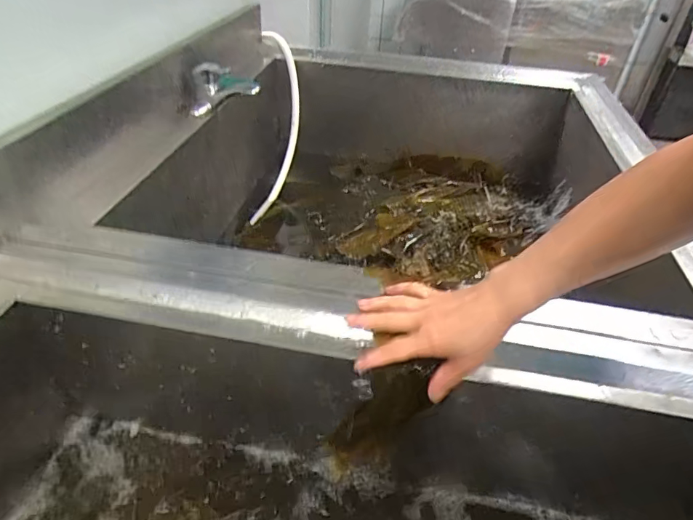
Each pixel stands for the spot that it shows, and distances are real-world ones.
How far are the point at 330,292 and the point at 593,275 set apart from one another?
0.869ft

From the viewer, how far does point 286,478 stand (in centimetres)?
61.0

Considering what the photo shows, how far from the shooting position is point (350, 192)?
1.269 m

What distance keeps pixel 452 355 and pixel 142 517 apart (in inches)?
16.99

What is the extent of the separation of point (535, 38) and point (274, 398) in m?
2.375

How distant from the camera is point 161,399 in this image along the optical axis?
0.598 m

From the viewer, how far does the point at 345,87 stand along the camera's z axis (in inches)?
50.05

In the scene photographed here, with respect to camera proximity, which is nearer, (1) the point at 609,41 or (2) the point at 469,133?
(2) the point at 469,133

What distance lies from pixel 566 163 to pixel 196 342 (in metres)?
0.964

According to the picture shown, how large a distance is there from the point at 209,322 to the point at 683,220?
0.449 metres

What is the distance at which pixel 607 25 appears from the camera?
2380mm

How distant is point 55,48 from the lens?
126.0cm

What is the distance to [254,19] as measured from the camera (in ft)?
3.971

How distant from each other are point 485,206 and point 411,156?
258mm

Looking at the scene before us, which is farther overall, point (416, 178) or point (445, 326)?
point (416, 178)

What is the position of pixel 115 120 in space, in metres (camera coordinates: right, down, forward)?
(-0.388, -0.235, 0.783)

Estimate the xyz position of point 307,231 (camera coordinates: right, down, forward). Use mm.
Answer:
(-92, -66, 1087)

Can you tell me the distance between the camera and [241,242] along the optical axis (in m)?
1.040

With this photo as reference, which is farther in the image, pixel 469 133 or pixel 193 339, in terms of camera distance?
pixel 469 133

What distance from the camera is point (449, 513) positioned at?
0.600 m

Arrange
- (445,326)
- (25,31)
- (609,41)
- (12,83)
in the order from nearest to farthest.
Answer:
1. (445,326)
2. (25,31)
3. (12,83)
4. (609,41)

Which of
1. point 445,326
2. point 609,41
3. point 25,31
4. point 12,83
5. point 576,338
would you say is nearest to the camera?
point 445,326

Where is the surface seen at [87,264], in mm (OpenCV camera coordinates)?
(-301, 5, 540)
